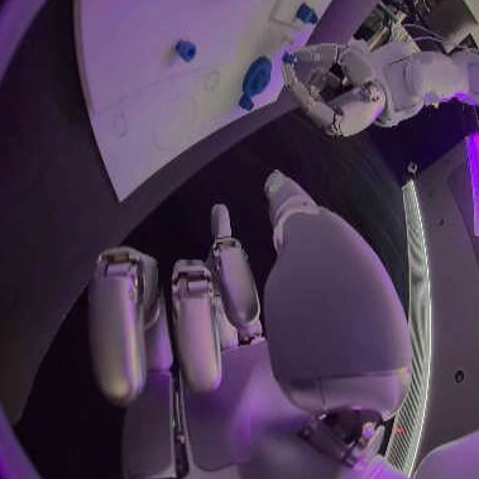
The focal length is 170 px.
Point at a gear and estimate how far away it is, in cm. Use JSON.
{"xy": [257, 75], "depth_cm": 21.7}
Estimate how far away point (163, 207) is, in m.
0.272
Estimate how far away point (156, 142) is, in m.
0.162
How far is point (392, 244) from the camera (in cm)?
153.5
